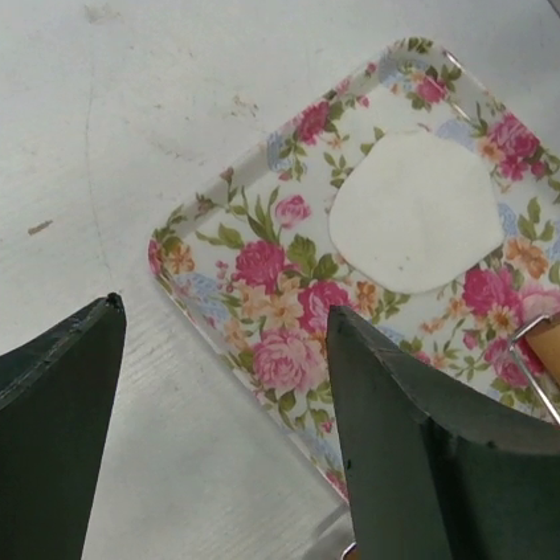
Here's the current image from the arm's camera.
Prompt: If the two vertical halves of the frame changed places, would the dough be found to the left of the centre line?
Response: yes

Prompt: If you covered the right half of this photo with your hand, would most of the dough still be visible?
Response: no

